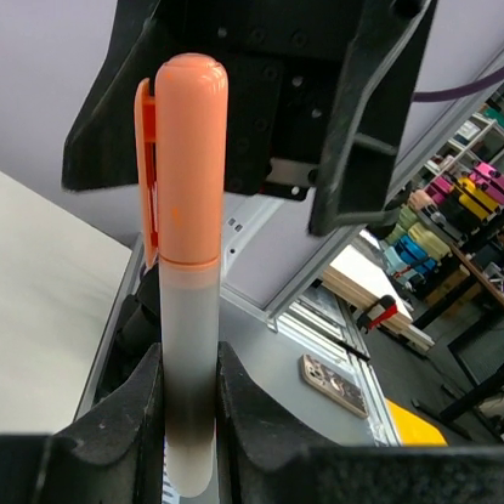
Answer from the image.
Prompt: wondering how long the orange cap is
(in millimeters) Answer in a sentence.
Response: The longest side of the orange cap is approximately 40 mm.

